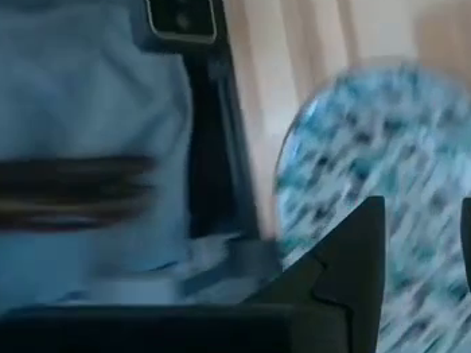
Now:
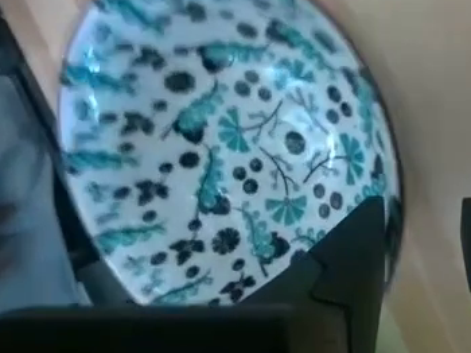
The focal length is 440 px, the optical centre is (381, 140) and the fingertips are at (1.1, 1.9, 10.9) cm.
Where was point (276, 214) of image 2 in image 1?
[411, 251]
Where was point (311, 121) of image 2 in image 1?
[455, 186]
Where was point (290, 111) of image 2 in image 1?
[440, 175]
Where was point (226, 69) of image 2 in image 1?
[399, 137]
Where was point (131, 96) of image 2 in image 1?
[327, 145]
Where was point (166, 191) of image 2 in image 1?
[332, 214]
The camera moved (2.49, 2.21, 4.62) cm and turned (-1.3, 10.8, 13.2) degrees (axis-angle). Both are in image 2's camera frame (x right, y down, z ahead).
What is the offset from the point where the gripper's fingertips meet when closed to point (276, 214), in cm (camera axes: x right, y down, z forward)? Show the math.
In image 1: (411, 251)
Lens distortion: small
Without the rotation = (411, 251) rotated by (1.3, -10.8, -13.2) degrees = (352, 240)
Parallax in x = 352 - 276 = 76 px
Pixels from centre = 352 - 381 = -29 px
Depth = (focal length · move right - pixels from centre · move ahead) / parallax = (440 · 2.49 - (-29) · 4.62) / 76 = (1095.6 - (-133.98)) / 76 = 1229.58 / 76 = 16.2 cm
Right of the camera = (x - centre x) · depth / focal length = (276 - 381) · 16.2 / 440 = -3.9 cm
Down from the camera = (y - centre y) · depth / focal length = (214 - 140) · 16.2 / 440 = 2.7 cm
Offset = (right, down, depth) - fingertips = (-3.9, 2.7, 16.2) - (1.1, 1.9, 10.9) = (-5.0, 0.8, 5.3) cm
If I closed now, would that point be between the fingertips? no
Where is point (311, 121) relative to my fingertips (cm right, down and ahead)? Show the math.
In image 1: (455, 186)
Lens distortion: small
Without the rotation = (455, 186) rotated by (1.3, -10.8, -13.2) degrees = (379, 167)
Parallax in x = 379 - 311 = 68 px
Pixels from centre = 379 - 381 = -2 px
Depth = (focal length · move right - pixels from centre · move ahead) / parallax = (440 · 2.49 - (-2) · 4.62) / 68 = (1095.6 - (-9.24)) / 68 = 1104.84 / 68 = 16.2 cm
Right of the camera = (x - centre x) · depth / focal length = (311 - 381) · 16.2 / 440 = -2.6 cm
Down from the camera = (y - centre y) · depth / focal length = (121 - 140) · 16.2 / 440 = -0.7 cm
Offset = (right, down, depth) - fingertips = (-2.6, -0.7, 16.2) - (1.1, 1.9, 10.9) = (-3.7, -2.6, 5.3) cm
If I closed now, would that point be between the fingertips? no
